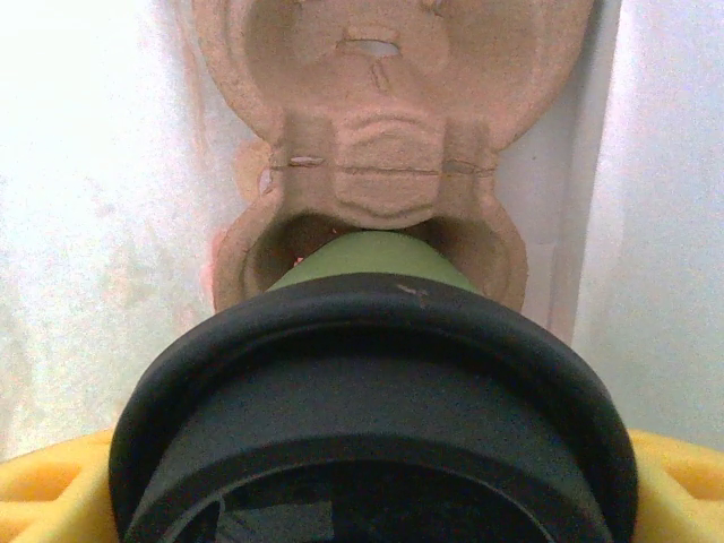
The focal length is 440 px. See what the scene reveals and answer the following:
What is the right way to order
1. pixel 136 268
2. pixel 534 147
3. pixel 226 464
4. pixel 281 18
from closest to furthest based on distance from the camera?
pixel 226 464 → pixel 281 18 → pixel 534 147 → pixel 136 268

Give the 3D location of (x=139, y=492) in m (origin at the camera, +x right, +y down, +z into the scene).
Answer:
(-0.034, 0.033, 0.066)

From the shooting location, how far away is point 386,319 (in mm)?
64

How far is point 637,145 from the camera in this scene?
0.160 m

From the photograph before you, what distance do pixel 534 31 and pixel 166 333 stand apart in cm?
19.9

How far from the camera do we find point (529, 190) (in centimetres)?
17.4

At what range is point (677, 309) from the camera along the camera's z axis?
0.181m

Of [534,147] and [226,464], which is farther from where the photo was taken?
[534,147]

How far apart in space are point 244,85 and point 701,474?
0.447 feet

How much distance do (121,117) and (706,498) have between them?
210mm

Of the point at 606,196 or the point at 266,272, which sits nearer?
the point at 266,272

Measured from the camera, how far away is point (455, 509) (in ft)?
0.200

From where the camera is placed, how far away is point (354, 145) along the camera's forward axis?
131 mm

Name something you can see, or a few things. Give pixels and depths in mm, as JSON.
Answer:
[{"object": "brown pulp tray", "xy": [390, 158], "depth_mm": 133}, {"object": "takeout coffee", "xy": [368, 386], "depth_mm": 58}]

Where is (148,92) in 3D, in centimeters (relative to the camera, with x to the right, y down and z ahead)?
(-8.4, -7.2, 17.2)

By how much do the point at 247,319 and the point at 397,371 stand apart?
23 millimetres

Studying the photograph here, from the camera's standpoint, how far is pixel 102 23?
165 millimetres

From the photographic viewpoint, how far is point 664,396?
196 millimetres
